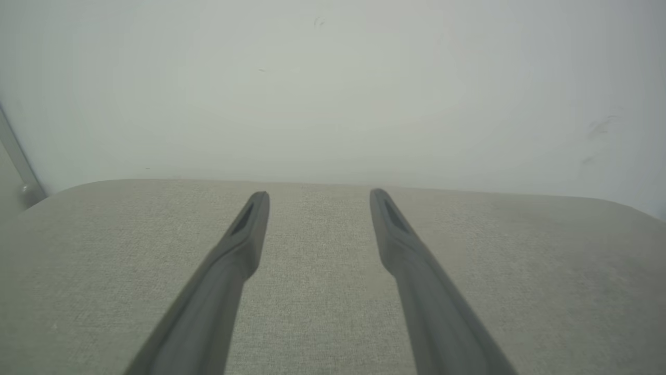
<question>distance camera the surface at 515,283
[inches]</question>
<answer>10.7 in</answer>
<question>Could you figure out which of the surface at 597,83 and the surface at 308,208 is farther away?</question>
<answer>The surface at 597,83</answer>
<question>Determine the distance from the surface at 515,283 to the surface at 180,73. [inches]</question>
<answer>25.3 in</answer>
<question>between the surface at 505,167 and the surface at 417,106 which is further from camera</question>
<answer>The surface at 505,167</answer>
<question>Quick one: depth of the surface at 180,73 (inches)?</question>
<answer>19.9 in</answer>
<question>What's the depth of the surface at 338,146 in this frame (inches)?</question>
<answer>23.5 in</answer>
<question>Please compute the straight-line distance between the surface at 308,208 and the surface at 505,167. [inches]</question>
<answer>22.2 in</answer>
